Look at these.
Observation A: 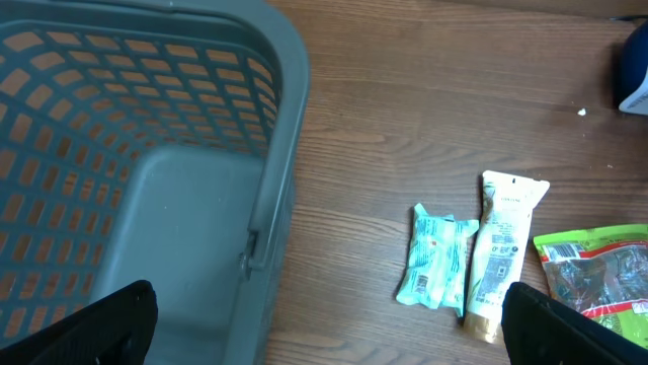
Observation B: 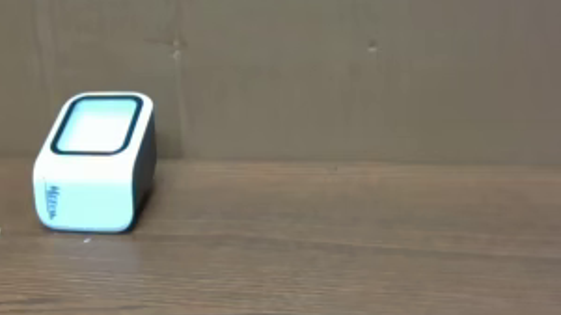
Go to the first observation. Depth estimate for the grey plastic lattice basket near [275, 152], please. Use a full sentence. The image puts the grey plastic lattice basket near [275, 152] at a depth of 18.8 centimeters.
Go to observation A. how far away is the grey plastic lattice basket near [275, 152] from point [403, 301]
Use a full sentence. The segment joining point [403, 301] and the grey plastic lattice basket near [275, 152] has a length of 30.2 centimeters.
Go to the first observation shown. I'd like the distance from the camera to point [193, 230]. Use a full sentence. As far as I can tell, point [193, 230] is 43.7 centimeters from the camera.
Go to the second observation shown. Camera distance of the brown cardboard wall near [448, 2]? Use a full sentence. The image puts the brown cardboard wall near [448, 2] at a depth of 58.4 centimeters.
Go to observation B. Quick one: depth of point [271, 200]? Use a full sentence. The camera sees point [271, 200] at a depth of 56.8 centimeters.
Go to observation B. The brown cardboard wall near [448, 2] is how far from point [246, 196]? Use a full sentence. The vector from point [246, 196] to the brown cardboard wall near [448, 2] has a length of 25.6 centimeters.
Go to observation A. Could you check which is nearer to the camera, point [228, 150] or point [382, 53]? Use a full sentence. Weighing point [228, 150] against point [382, 53] for camera distance, the nearer is point [228, 150].
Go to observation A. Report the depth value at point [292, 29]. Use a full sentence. Point [292, 29] lies at roughly 21.0 centimeters from the camera.
